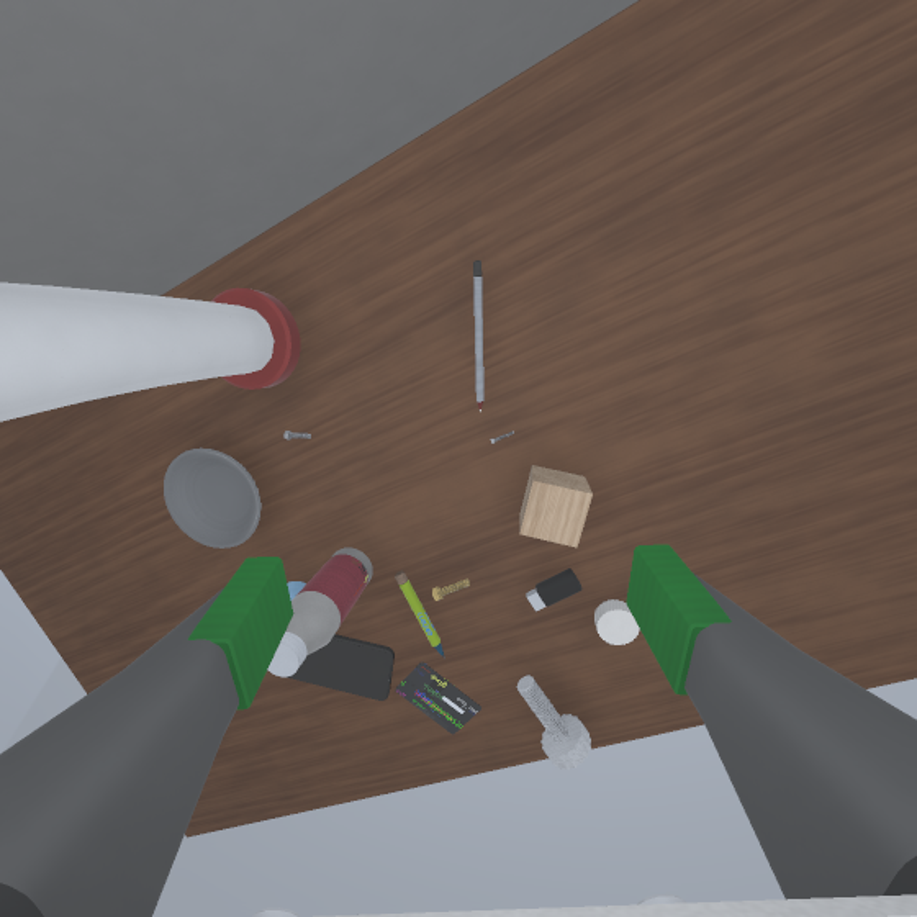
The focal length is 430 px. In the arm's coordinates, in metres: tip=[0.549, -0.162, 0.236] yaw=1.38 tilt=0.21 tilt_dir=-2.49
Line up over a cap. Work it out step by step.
Cap: at (616, 623)
Spot straight below the gripper: (506, 411)
Error right in the picture ≈ 0.105 m
Error up in the picture ≈ -0.202 m
Picture right, in the arm's axes = (cos(yaw), sin(yaw)) = (cos(1.38), sin(1.38)) = (0.190, 0.982)
Picture up, in the arm's axes = (-sin(yaw), cos(yaw)) = (-0.982, 0.190)
Move = error right × picture right + error up × picture up = 0.105 × (0.190, 0.982) + (-0.202) × (-0.982, 0.190) = (0.218, 0.065) m
Target = tip + move = (0.549, -0.162) + (0.218, 0.065) = (0.767, -0.097) m
Distance to move = √(0.218² + 0.065²) = 0.227 m
Lined up before the move (within 0.02 m)? 0.227 ≥ 0.02, so no
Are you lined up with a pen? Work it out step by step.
Pen: at (478, 331)
Spot straight below the gripper: (506, 411)
Error right in the picture ≈ -0.023 m
Error up in the picture ≈ 0.071 m
Picture right, in the arm's axes = (cos(yaw), sin(yaw)) = (cos(1.38), sin(1.38)) = (0.190, 0.982)
Picture up, in the arm's axes = (-sin(yaw), cos(yaw)) = (-0.982, 0.190)
Move = error right × picture right + error up × picture up = -0.023 × (0.190, 0.982) + 0.071 × (-0.982, 0.190) = (-0.074, -0.009) m
Target = tip + move = (0.549, -0.162) + (-0.074, -0.009) = (0.475, -0.171) m
Distance to move = √((-0.074)² + (-0.009)²) = 0.075 m
Lined up (within 0.02 m)? 0.075 ≥ 0.02, so no
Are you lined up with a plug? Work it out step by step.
Plug: at (554, 590)
Spot straight below the gripper: (506, 411)
Error right in the picture ≈ 0.046 m
Error up in the picture ≈ -0.169 m
Picture right, in the arm's axes = (cos(yaw), sin(yaw)) = (cos(1.38), sin(1.38)) = (0.190, 0.982)
Picture up, in the arm's axes = (-sin(yaw), cos(yaw)) = (-0.982, 0.190)
Move = error right × picture right + error up × picture up = 0.046 × (0.190, 0.982) + (-0.169) × (-0.982, 0.190) = (0.175, 0.013) m
Target = tip + move = (0.549, -0.162) + (0.175, 0.013) = (0.724, -0.149) m
Distance to move = √(0.175² + 0.013²) = 0.175 m
Lined up (within 0.02 m)? 0.175 ≥ 0.02, so no
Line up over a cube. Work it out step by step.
Cube: at (555, 506)
Spot straight below the gripper: (506, 411)
Error right in the picture ≈ 0.043 m
Error up in the picture ≈ -0.073 m
Picture right, in the arm's axes = (cos(yaw), sin(yaw)) = (cos(1.38), sin(1.38)) = (0.190, 0.982)
Picture up, in the arm's axes = (-sin(yaw), cos(yaw)) = (-0.982, 0.190)
Move = error right × picture right + error up × picture up = 0.043 × (0.190, 0.982) + (-0.073) × (-0.982, 0.190) = (0.080, 0.028) m
Target = tip + move = (0.549, -0.162) + (0.080, 0.028) = (0.629, -0.134) m
Distance to move = √(0.080² + 0.028²) = 0.085 m
Lined up before the move (within 0.02 m)? 0.085 ≥ 0.02, so no
